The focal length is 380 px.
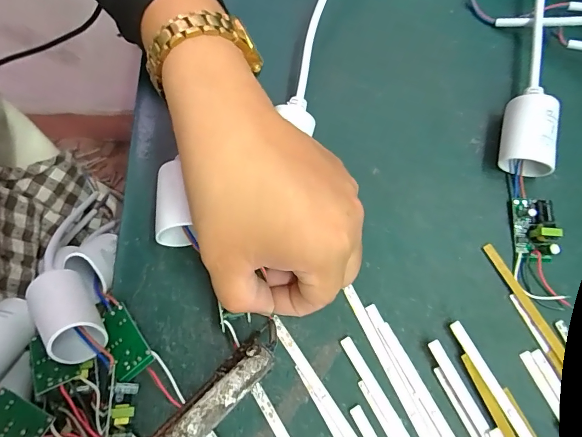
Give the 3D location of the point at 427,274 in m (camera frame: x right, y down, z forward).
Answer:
(0.078, 0.032, 0.221)

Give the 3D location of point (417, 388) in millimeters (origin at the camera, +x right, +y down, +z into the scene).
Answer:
(67, 90, 203)

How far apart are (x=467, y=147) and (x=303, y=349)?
0.160 m

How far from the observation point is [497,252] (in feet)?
0.730

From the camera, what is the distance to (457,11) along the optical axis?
275mm

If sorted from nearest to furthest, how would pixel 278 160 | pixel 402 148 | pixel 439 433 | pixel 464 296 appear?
pixel 278 160 < pixel 439 433 < pixel 464 296 < pixel 402 148

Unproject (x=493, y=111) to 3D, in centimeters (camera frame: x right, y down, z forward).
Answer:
(13.1, -6.9, 24.7)

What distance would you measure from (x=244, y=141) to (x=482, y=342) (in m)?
0.168

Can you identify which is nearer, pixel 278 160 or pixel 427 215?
pixel 278 160

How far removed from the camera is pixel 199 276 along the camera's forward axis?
0.730 feet

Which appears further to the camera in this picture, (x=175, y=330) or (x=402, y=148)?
(x=402, y=148)

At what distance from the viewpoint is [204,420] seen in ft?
0.514

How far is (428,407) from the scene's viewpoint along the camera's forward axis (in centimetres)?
20.1

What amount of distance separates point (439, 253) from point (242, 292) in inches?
4.67

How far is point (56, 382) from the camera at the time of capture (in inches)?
7.33

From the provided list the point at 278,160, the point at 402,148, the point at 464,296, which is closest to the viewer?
the point at 278,160

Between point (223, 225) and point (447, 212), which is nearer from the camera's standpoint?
point (223, 225)

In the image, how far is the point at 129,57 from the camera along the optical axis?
858 millimetres

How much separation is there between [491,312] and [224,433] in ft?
0.522

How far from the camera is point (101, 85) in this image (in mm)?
923

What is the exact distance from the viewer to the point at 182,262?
0.739ft

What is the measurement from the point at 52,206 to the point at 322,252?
0.253 meters

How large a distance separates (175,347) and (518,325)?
190 mm
